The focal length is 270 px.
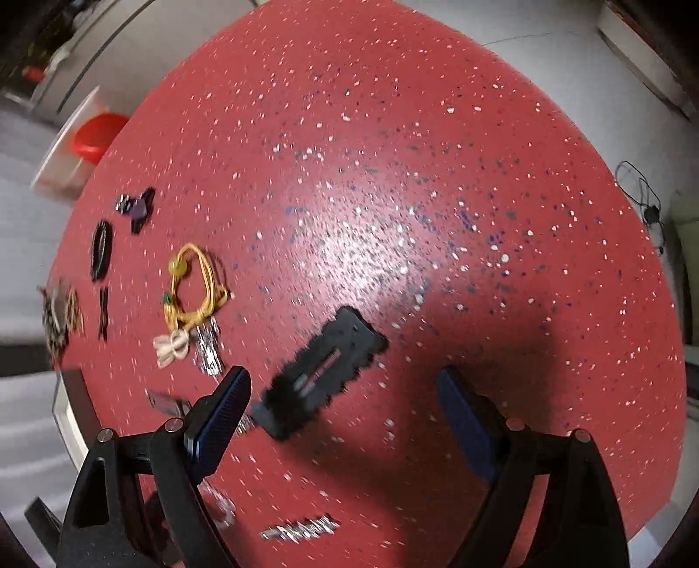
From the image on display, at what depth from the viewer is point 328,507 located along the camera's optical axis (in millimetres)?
127

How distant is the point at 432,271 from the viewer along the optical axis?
0.399 feet

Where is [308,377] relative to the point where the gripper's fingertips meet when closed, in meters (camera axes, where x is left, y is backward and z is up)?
(0.017, -0.003, -0.003)

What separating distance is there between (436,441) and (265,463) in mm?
101

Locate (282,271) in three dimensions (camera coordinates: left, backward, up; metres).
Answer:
(0.032, -0.142, 0.015)

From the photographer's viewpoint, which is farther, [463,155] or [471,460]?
[463,155]

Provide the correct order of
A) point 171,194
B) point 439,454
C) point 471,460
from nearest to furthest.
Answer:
1. point 471,460
2. point 439,454
3. point 171,194

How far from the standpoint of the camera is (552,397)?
10.0 centimetres

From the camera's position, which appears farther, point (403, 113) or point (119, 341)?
point (119, 341)

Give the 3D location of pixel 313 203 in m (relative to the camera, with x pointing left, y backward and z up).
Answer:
(0.015, -0.140, 0.052)

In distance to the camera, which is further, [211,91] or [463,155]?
[211,91]

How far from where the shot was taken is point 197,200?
0.17 metres

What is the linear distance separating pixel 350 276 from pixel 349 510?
136mm

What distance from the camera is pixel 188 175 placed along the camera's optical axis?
0.17 metres

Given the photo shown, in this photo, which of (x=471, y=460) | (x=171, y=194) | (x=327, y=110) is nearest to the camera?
(x=471, y=460)

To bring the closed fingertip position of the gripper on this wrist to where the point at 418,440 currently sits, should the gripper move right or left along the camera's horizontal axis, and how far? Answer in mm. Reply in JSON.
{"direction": "right", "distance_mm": 38}

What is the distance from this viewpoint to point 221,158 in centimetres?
16.3

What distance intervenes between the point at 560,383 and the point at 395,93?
193 mm

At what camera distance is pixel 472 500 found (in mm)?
106

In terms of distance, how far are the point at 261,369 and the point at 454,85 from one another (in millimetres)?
214

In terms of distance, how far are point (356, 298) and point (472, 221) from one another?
69 millimetres

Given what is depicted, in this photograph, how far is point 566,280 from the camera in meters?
0.10

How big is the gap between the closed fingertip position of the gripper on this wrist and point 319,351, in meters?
0.02

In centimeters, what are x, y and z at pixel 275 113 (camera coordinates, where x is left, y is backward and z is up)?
(4.7, -15.4, 13.1)

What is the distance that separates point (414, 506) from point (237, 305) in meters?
0.16

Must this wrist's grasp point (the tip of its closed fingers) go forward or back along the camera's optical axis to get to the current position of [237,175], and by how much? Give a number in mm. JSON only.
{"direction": "forward", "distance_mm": 29}

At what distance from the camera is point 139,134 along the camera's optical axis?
8.51 inches
